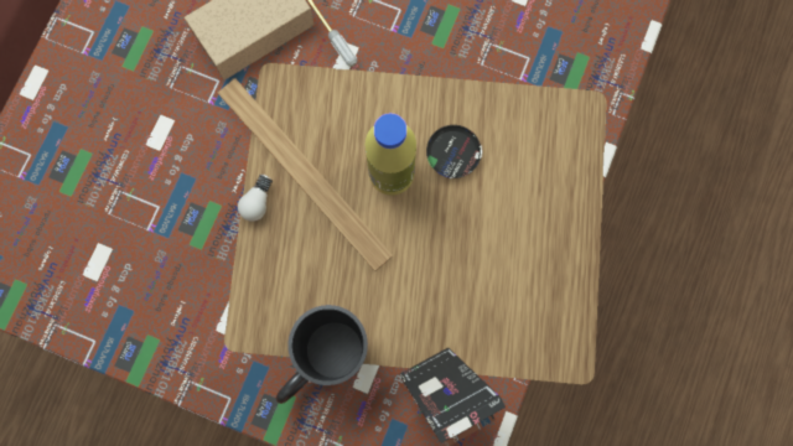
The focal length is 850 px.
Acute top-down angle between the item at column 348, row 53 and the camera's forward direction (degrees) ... 33
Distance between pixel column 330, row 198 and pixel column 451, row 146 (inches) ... 5.7
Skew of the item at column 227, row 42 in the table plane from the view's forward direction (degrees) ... 57
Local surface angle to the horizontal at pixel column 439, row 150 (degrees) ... 0
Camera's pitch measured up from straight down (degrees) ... 12
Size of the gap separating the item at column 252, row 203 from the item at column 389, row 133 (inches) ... 4.0
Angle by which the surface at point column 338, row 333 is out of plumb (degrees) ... 90
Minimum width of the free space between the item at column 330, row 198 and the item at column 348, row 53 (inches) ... 4.1
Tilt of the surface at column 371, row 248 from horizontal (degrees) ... 0
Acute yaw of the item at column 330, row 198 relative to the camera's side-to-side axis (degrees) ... 49
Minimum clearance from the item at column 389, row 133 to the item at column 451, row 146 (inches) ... 0.6
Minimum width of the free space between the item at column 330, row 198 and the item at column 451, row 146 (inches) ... 3.7
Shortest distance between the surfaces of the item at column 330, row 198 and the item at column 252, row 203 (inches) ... 0.8
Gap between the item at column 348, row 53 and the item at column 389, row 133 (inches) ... 4.1
